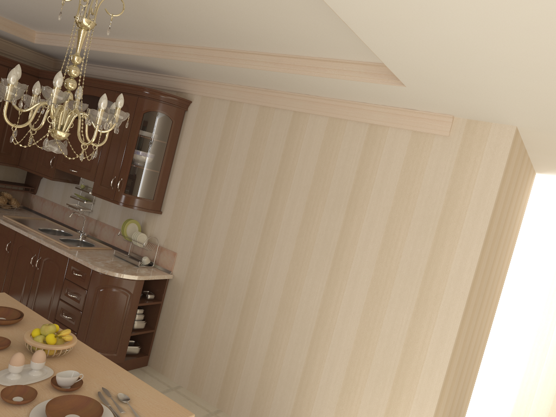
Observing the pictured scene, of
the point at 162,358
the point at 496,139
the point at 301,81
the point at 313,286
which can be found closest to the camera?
the point at 496,139

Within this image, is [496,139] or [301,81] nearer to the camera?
[496,139]

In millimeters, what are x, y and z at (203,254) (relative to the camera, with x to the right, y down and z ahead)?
(-615, 382, 3965)

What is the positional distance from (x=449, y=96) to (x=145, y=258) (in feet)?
9.17

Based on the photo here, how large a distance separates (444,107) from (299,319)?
173 cm

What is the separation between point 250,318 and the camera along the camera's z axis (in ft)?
12.1

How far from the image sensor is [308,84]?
320 centimetres

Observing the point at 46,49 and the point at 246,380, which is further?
the point at 46,49

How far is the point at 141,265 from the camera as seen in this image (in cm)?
412

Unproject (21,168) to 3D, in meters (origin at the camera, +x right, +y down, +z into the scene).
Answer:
(-2.60, -0.41, 4.89)

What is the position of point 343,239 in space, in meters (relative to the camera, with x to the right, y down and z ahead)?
(0.46, 0.22, 3.33)

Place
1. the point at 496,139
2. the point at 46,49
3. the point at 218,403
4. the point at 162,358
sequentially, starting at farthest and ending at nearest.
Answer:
the point at 46,49 → the point at 162,358 → the point at 218,403 → the point at 496,139

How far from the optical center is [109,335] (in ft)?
12.3

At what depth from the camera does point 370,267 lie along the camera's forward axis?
3.22m

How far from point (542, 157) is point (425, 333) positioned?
1.67 meters

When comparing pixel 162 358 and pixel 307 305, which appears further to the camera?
pixel 162 358

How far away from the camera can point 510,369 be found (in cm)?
497

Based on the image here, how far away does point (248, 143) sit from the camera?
12.5ft

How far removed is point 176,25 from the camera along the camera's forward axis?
2976 millimetres

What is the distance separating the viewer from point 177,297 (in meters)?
4.07

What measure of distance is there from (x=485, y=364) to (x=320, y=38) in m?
4.13

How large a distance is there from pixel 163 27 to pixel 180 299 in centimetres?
215

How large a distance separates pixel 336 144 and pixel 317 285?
1011 mm
